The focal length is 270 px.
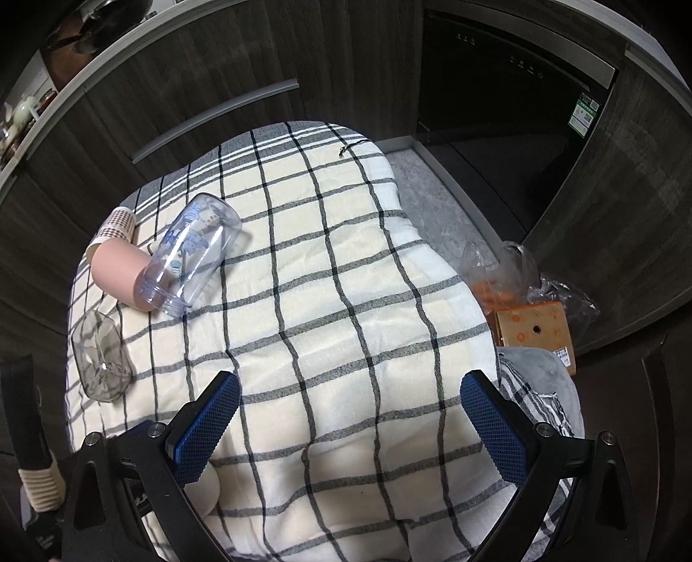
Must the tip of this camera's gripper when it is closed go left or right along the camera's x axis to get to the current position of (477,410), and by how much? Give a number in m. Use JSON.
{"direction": "right", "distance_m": 0.049}

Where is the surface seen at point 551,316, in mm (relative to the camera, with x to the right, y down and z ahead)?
(419, 39, 441)

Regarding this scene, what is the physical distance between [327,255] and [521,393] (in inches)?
8.82

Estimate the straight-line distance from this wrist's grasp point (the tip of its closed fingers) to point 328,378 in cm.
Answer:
9.4

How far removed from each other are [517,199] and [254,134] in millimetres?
623

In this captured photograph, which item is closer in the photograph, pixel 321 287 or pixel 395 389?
pixel 395 389

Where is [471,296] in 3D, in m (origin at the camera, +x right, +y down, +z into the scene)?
(0.114, -0.002, 0.234)

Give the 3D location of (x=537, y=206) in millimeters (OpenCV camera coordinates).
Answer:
(448, -219, 495)

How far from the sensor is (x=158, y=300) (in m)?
0.204

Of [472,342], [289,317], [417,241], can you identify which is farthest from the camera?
[417,241]

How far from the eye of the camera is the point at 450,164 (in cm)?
79.5

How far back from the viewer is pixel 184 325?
248mm

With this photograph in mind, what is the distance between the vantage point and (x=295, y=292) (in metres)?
0.249

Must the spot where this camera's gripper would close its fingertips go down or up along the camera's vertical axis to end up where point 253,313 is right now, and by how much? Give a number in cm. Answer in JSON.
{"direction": "up", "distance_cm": 2.2}

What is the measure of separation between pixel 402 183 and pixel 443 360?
0.886 m

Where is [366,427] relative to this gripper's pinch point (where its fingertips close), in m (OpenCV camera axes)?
(0.011, 0.066, 0.064)

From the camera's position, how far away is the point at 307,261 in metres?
0.263

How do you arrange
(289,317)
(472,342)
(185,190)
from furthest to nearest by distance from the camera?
(185,190) → (289,317) → (472,342)

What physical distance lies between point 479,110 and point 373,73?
1.228ft

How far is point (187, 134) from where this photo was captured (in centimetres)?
59.7

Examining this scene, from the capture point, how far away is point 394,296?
0.238 metres

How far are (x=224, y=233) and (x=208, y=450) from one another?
0.709ft

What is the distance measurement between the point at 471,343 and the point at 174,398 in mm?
294

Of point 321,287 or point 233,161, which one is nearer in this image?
point 321,287

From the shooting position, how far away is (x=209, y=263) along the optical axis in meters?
0.234

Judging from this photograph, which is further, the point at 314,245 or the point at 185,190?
the point at 185,190

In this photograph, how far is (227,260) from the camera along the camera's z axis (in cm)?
27.4
